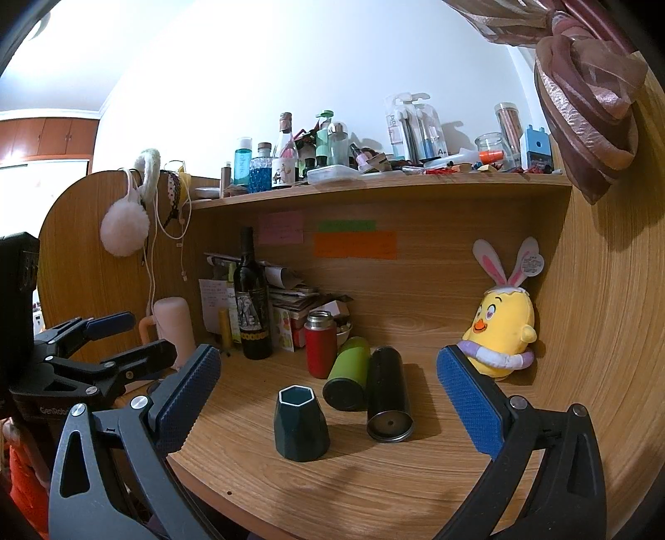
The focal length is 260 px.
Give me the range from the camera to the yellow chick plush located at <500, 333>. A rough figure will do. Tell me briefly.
Roughly 36 centimeters from the viewpoint.
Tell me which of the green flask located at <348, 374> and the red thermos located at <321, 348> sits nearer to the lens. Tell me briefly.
Should be the green flask.
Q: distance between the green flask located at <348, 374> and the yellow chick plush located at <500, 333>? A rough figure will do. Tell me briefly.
approx 27 centimeters
